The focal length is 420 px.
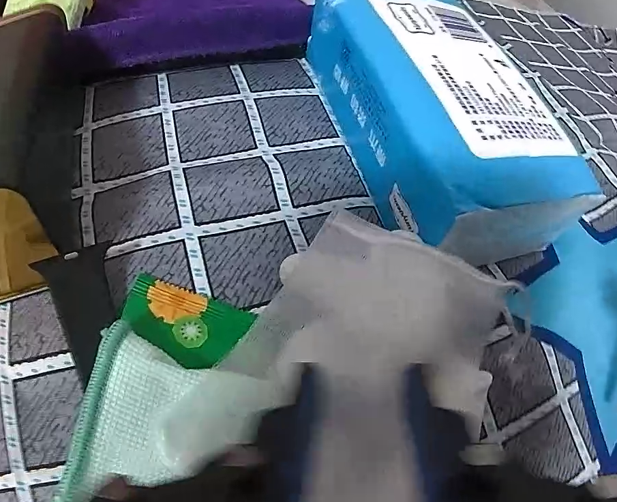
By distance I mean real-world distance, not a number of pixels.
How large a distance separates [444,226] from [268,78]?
0.465 feet

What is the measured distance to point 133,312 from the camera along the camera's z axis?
0.454 feet

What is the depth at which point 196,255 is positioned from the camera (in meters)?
0.16

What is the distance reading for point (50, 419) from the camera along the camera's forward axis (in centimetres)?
11.8

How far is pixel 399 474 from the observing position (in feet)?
0.35

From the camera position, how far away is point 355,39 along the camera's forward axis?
0.544ft

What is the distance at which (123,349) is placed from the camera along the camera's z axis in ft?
0.39

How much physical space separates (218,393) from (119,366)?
3.2cm

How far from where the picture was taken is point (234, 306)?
15.3cm

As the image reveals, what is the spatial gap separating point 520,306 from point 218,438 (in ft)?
0.45

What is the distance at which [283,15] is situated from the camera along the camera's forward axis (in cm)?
20.6

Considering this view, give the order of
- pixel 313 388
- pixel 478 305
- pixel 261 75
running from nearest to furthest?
pixel 313 388 → pixel 478 305 → pixel 261 75

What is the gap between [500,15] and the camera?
0.35m

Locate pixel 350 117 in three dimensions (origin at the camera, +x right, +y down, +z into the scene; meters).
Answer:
(0.019, -0.063, 0.191)

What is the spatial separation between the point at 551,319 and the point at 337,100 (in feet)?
0.49

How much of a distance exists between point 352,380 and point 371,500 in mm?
37

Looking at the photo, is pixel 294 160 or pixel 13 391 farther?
pixel 294 160

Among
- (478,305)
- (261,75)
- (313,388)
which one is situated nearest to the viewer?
(313,388)

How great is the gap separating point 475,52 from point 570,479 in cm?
20.0

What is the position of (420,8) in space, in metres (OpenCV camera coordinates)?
(0.053, -0.125, 0.183)

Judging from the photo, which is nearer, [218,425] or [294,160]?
[218,425]

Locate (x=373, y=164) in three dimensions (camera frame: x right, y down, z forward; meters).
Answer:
(0.028, -0.038, 0.178)
